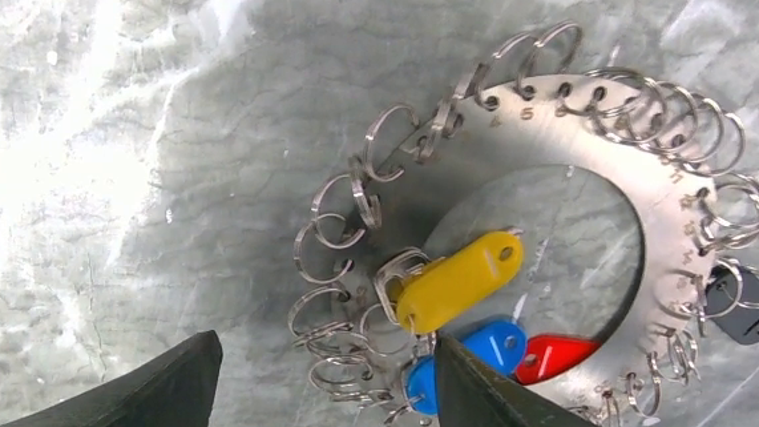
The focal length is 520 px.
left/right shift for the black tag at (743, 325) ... 17.0 centimeters to the right
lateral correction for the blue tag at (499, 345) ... right
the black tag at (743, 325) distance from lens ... 21.3 centimeters
